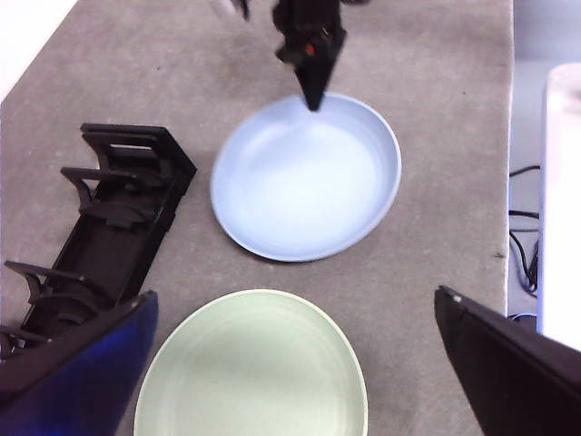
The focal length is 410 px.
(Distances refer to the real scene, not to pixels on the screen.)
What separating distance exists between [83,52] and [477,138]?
0.656 metres

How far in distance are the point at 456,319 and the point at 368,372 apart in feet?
0.861

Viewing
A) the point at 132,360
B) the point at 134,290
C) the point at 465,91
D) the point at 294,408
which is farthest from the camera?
the point at 465,91

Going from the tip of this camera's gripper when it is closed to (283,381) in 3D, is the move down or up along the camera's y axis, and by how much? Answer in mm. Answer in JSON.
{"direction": "down", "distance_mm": 116}

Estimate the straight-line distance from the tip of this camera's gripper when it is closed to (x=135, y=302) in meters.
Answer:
0.048

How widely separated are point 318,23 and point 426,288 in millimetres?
262

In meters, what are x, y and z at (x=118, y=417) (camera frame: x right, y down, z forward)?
(-0.045, 0.050, 0.105)

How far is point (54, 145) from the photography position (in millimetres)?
608

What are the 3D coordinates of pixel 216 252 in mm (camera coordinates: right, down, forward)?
(-89, 37, 453)

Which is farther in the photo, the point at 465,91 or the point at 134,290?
the point at 465,91

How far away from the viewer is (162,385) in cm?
37.4

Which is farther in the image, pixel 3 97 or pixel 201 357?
pixel 3 97

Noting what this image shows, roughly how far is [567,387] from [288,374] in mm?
311

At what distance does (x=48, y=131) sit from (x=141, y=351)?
2.091 feet

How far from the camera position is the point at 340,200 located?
1.458 ft

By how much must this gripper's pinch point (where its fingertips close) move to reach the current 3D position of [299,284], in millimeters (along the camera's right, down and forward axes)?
(2, 39, 277)

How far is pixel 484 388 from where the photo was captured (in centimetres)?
10.3

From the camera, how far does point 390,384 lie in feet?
1.135

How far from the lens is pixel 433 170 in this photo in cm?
43.8

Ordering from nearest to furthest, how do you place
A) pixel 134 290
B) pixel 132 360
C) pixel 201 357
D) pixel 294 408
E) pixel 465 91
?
pixel 132 360 → pixel 294 408 → pixel 201 357 → pixel 134 290 → pixel 465 91

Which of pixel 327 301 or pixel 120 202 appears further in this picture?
pixel 120 202

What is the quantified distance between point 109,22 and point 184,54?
0.217 meters

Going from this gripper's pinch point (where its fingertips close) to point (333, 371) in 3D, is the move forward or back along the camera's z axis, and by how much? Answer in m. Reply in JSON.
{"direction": "forward", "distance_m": 0.219}

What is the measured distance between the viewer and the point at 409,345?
357mm

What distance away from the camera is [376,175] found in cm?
44.8

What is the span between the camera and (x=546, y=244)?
14.94 inches

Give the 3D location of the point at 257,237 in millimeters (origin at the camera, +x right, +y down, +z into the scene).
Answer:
(-43, 20, 440)
